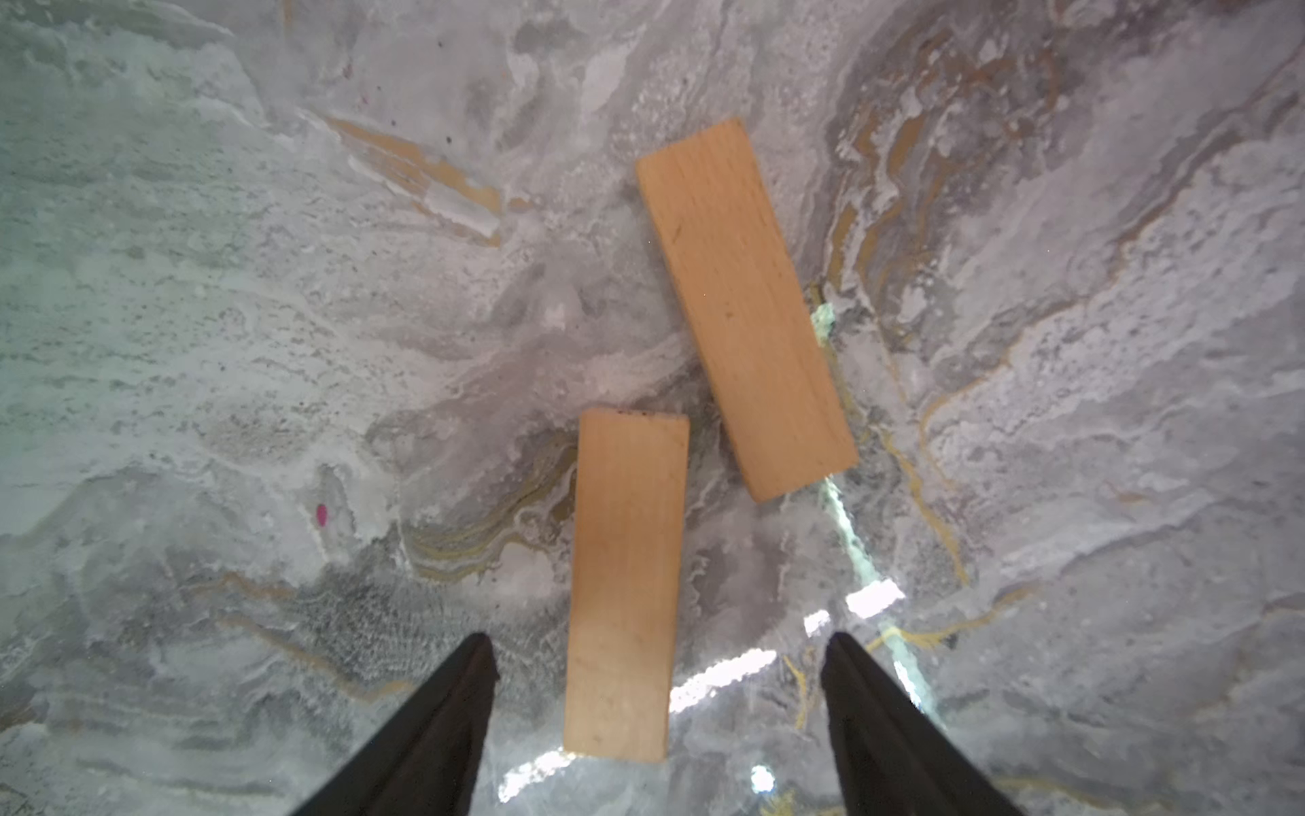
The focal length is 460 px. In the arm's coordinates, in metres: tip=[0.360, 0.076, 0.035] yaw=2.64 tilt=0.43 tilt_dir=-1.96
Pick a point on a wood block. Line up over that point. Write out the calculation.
Wood block: pixel (700, 179)
Going straight down, the gripper lands at: (657, 638)
Offset right in the image ≈ 0.009 m
Offset up in the image ≈ 0.094 m
Image right, in the arm's axes = (cos(yaw), sin(yaw)) = (cos(2.64), sin(2.64)) = (-0.877, 0.481)
Image up, in the arm's axes = (-sin(yaw), cos(yaw)) = (-0.481, -0.877)
Move = offset right × image right + offset up × image up = 0.009 × (-0.877, 0.481) + 0.094 × (-0.481, -0.877) = (-0.053, -0.078) m
New position = tip + move = (0.360, 0.076) + (-0.053, -0.078) = (0.307, -0.002) m
Length of the move = √((-0.053)² + (-0.078)²) = 0.094 m
Lined up before moving (within 0.02 m)? 0.094 ≥ 0.02, so no
